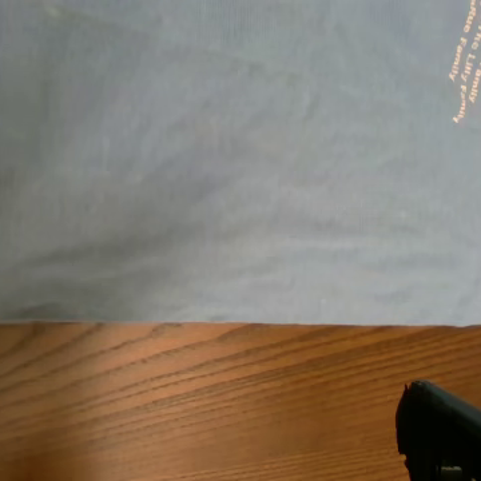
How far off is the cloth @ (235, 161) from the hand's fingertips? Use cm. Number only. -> 15.2
